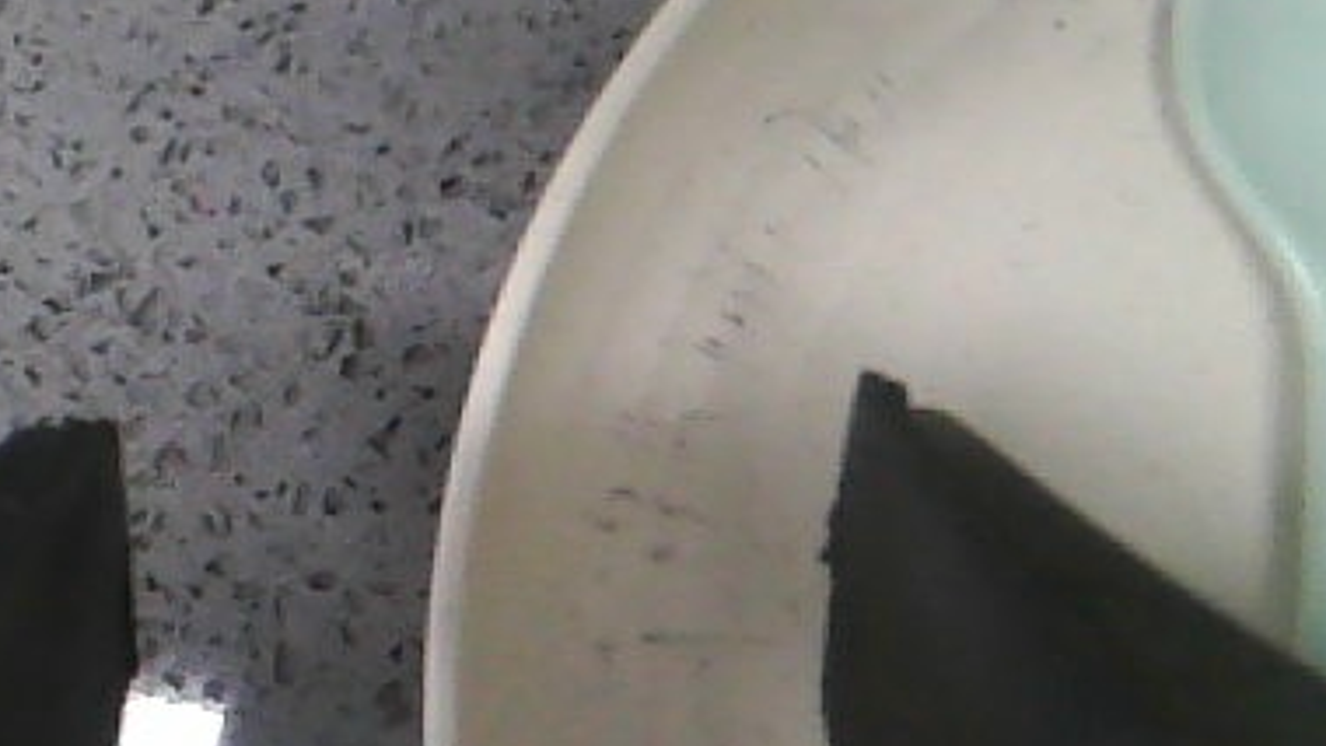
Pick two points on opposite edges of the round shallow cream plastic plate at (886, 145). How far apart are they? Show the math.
Real span ≈ 7.5 cm
Edges: (609, 85), (1278, 444)
Span in the image = sqrt((1278 - 609)^2 + (444 - 85)^2) = 759 px
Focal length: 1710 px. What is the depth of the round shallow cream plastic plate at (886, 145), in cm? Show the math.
Depth = focal length * real span / span in the image = 1710 * 7.5 / 759 = 16.9 cm
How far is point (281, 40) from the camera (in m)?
0.190
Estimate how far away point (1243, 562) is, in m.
0.165
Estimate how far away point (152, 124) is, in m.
0.190
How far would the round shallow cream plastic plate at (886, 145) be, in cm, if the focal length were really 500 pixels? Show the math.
Depth = focal length * real span / span in the image = 500 * 7.5 / 759 = 4.9 cm
